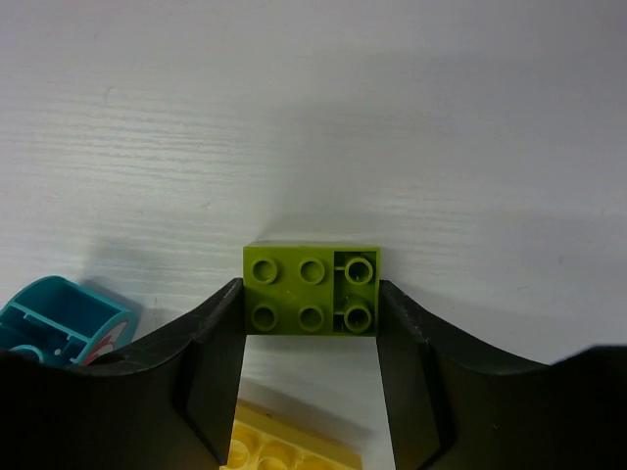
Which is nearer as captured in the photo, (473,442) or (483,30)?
(473,442)

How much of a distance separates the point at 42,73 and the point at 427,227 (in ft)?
0.536

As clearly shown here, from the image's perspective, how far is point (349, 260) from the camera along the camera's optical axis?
13.1 cm

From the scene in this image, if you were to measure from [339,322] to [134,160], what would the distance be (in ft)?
0.333

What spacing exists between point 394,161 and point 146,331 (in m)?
0.120

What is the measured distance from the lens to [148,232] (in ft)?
0.506

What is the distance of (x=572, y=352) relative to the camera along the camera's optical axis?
0.489 feet

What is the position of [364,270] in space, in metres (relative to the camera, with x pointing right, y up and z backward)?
(0.019, -0.013, -0.134)

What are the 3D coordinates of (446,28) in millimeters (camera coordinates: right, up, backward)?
(51, 76, -143)

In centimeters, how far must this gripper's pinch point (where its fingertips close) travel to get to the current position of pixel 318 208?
3.1

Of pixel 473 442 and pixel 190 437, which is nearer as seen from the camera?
pixel 473 442

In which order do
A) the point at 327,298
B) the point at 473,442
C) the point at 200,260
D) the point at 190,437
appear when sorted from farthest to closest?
the point at 200,260 → the point at 327,298 → the point at 190,437 → the point at 473,442

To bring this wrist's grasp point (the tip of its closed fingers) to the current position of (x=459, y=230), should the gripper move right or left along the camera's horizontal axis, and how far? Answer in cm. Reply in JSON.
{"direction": "right", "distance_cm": 5.7}

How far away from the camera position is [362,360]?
0.503 ft

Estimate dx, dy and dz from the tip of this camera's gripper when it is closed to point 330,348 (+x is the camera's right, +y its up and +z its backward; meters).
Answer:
(0.008, -0.025, -0.005)

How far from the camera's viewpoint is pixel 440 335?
8.8 cm

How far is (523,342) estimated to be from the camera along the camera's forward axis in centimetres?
15.0

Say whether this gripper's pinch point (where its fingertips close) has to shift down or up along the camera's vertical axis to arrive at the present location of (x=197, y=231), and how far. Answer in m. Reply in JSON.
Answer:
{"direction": "up", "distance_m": 0.022}

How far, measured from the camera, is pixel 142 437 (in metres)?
0.062

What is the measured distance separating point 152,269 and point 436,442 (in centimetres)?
12.3

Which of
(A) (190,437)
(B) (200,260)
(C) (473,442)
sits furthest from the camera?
(B) (200,260)

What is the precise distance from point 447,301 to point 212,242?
95 millimetres

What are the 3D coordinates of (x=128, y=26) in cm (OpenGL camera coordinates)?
(-7.1, 8.0, -14.9)

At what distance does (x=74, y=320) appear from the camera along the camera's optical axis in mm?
133

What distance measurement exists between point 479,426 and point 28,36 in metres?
0.197

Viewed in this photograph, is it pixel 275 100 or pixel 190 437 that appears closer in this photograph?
pixel 190 437

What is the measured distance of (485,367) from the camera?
0.208ft
